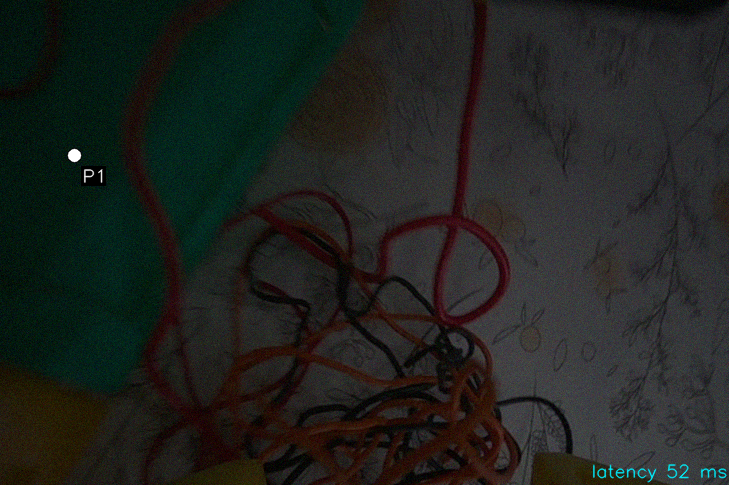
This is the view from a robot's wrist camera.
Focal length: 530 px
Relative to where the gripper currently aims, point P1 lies 3.4 in to the left and 1.7 in up.
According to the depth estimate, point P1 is 5.6 in from the camera.
